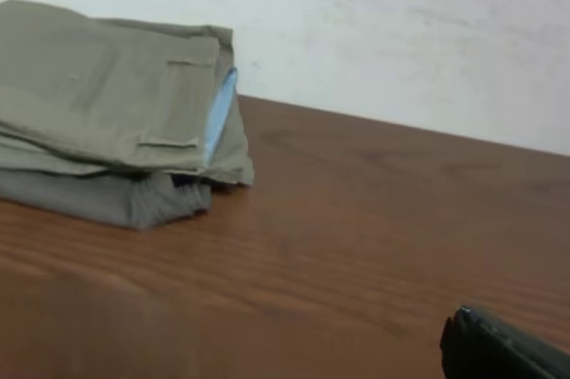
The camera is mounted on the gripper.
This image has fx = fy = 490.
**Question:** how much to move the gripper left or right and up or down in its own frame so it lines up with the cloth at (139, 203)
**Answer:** left 57 mm / down 120 mm

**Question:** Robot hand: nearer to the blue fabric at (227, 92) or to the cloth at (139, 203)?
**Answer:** the cloth

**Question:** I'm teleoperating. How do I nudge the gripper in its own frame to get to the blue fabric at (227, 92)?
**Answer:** right 12 mm / down 83 mm / forward 402 mm

